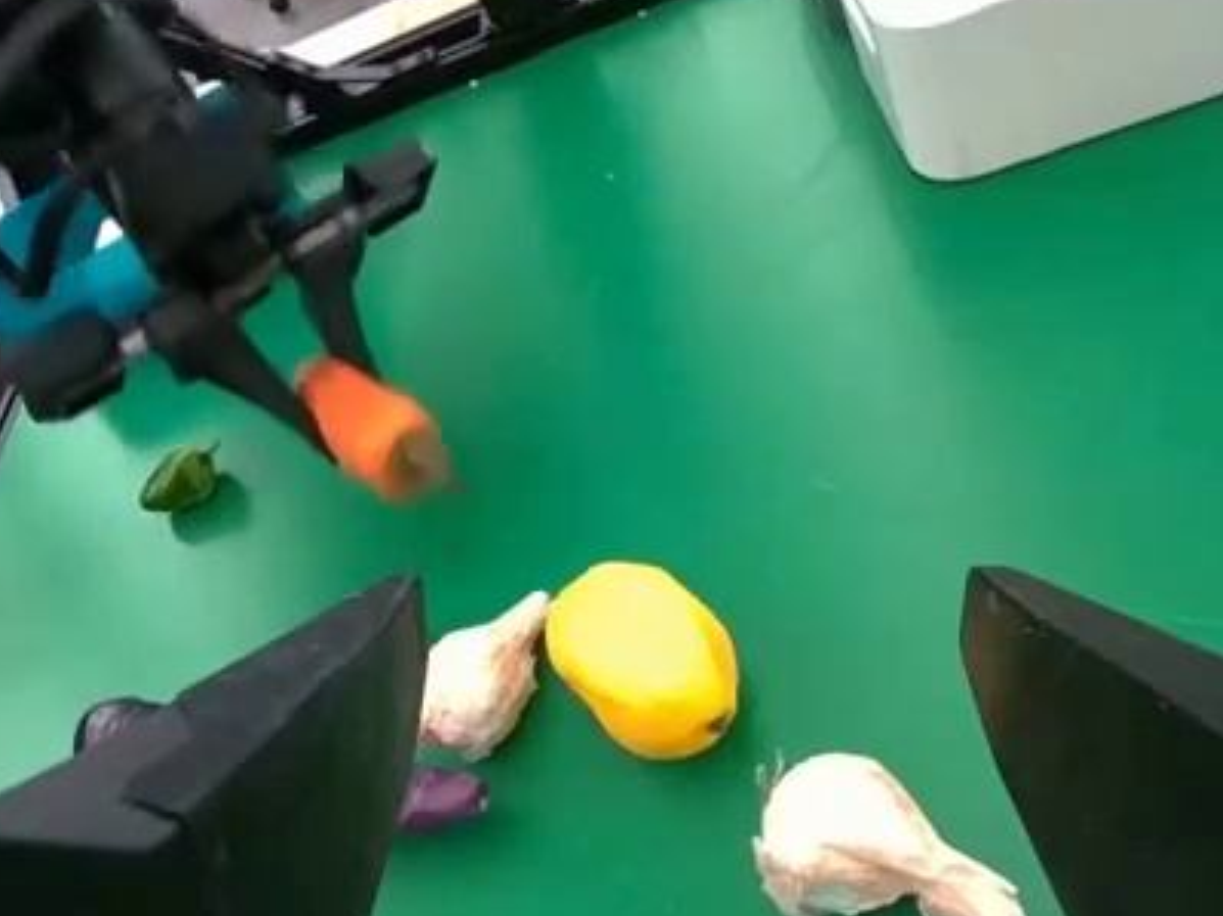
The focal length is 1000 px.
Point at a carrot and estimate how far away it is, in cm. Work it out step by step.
Position in the image: (375, 433)
Edge pixels: (342, 470), (397, 389)
Size in the image = sqrt((397 - 342)**2 + (470 - 389)**2) = 98 px
Actual size ~ 3.8 cm
Depth = focal length * actual size / size in the image = 1000 * 3.8 / 98 = 38.8 cm
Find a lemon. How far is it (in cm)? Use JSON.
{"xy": [639, 660], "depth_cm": 29.1}
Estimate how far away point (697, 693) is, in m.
0.287
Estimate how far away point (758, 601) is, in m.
0.339
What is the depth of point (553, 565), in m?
0.382
